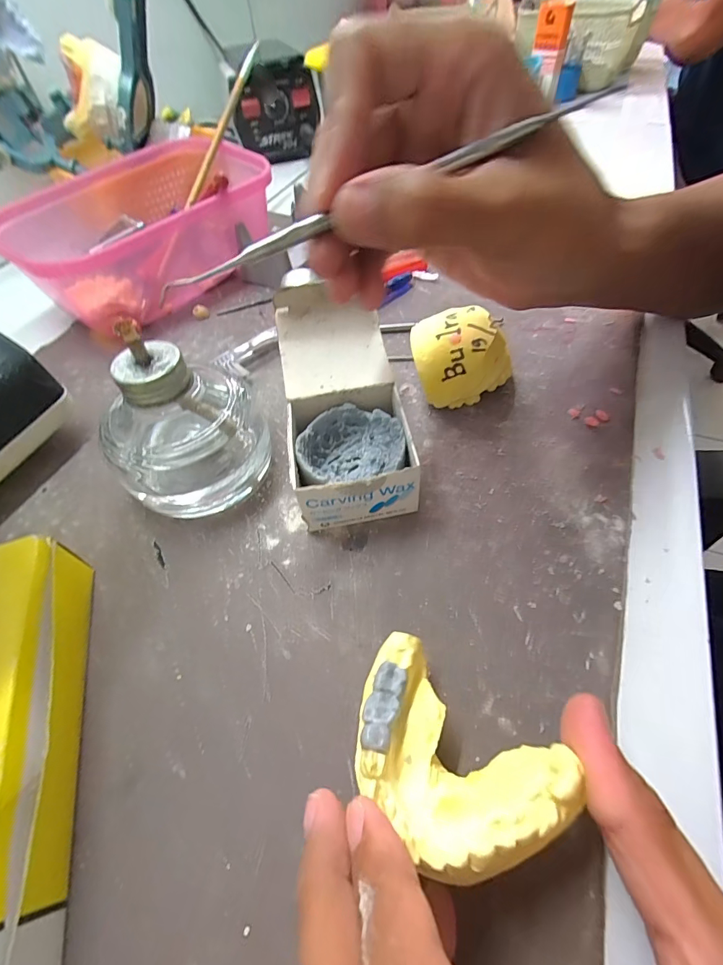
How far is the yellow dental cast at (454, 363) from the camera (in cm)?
23.1
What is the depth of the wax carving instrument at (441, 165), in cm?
13.0
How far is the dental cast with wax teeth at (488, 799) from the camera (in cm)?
11.6
